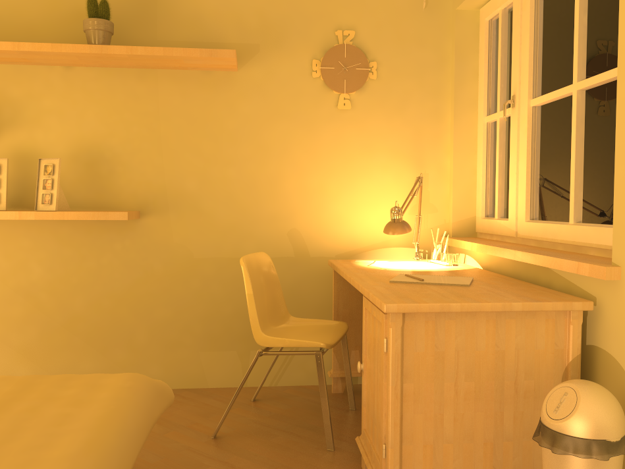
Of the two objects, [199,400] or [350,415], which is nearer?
[350,415]

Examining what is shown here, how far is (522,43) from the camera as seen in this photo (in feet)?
8.77

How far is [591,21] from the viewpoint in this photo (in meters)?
2.17

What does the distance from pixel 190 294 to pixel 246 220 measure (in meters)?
0.50

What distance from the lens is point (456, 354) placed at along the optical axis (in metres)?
1.85

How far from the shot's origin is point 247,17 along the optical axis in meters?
3.15

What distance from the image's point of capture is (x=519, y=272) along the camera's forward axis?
243cm

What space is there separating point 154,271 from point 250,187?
0.69 meters

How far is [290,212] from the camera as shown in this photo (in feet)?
10.6

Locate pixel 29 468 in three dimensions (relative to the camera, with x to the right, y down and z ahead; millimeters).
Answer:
(-635, 525, 1323)

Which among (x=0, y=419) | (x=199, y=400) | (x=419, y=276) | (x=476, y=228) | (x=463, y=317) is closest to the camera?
(x=0, y=419)

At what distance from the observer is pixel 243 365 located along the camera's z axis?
3253mm

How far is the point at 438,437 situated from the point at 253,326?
0.98 m

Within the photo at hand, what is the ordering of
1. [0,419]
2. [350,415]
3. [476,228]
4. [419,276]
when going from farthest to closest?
1. [476,228]
2. [350,415]
3. [419,276]
4. [0,419]

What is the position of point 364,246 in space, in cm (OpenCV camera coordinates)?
(29, 7, 328)

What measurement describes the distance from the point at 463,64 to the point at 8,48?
2.33 meters

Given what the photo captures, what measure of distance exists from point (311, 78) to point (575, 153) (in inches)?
59.1

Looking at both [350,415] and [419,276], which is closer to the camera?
[419,276]

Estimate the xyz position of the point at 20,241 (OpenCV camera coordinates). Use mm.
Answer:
(-1546, 36, 3105)

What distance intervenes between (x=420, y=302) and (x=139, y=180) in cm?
191

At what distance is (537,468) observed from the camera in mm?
1897

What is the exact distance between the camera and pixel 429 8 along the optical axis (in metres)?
3.25

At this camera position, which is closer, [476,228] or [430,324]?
[430,324]
